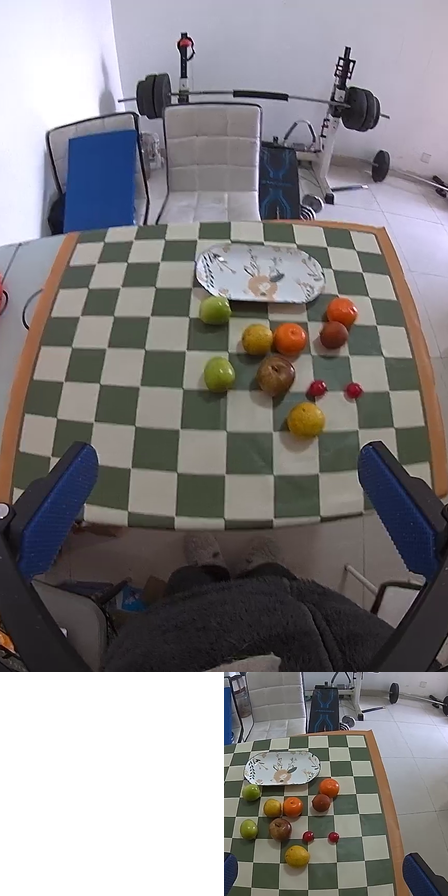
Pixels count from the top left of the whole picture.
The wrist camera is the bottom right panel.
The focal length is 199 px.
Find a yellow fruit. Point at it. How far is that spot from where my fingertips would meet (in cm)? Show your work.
Where the fingertips would meet: pixel (321, 851), depth ≈ 12.9 cm
Yellow fruit: pixel (296, 856), depth ≈ 49.7 cm
Forward = object depth - fingertip depth = 49.7 - 12.9 = 36.8 cm
Right of the fingertips ≈ -6.2 cm
Down from the fingertips ≈ 11.8 cm
Total distance = √(forward² + right² + down²) = √(36.8² + (-6.2)² + 11.8²) = 39.1 cm
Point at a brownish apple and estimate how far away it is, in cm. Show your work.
Pixel: (280, 829)
Edge pixels: (280, 817), (280, 841)
Span in pixels = 841 - 817 = 24 px
Actual span ≈ 6.8 cm
Depth = focal length · actual span / span in pixels = 199 · 6.8 / 24 = 56.4 cm
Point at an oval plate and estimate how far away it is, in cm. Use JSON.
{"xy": [283, 772], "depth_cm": 71.0}
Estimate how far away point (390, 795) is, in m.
0.657
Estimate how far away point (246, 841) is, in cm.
57.3
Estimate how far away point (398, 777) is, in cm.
162.0
